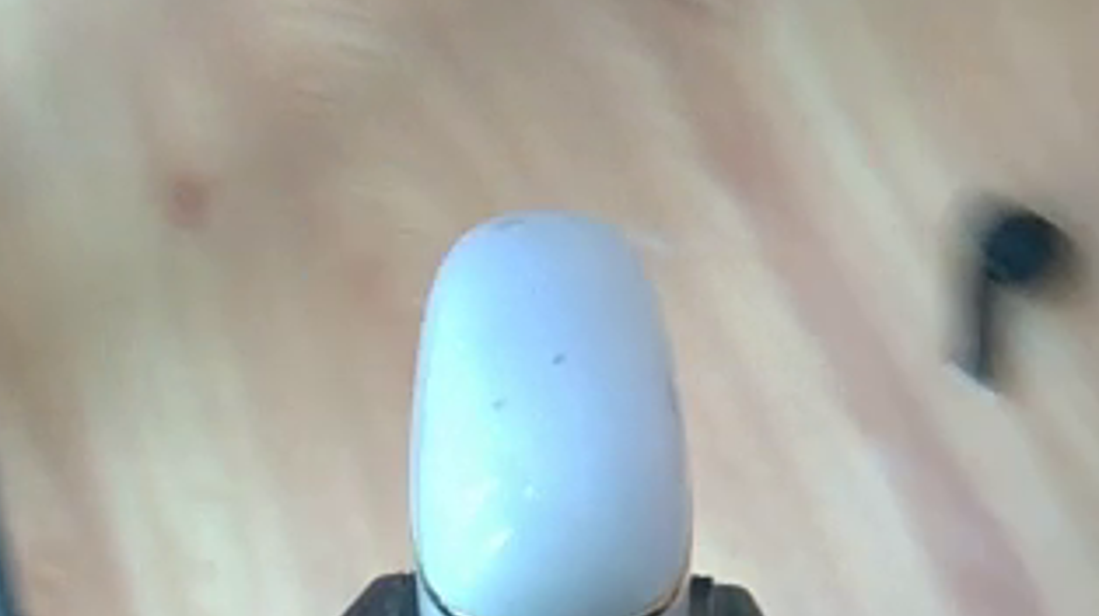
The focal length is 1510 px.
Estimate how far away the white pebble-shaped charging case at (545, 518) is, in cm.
11.9
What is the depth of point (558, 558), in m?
0.112
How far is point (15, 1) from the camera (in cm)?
49.1
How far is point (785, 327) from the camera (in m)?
0.289
